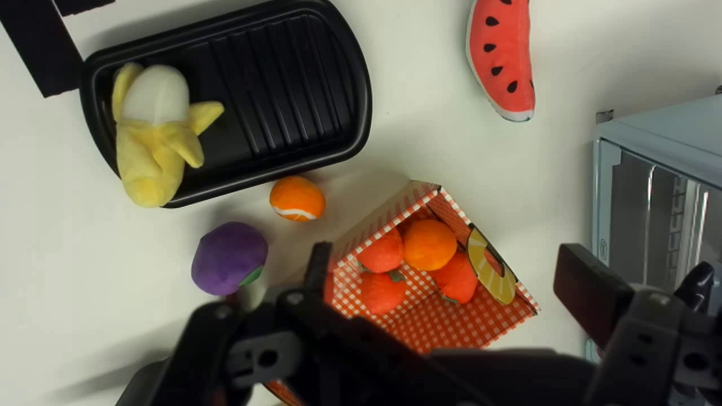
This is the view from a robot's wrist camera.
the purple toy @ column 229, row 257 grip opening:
0.082 metres
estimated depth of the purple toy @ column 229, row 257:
0.406 metres
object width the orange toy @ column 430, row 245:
0.057 metres
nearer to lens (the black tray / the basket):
the black tray
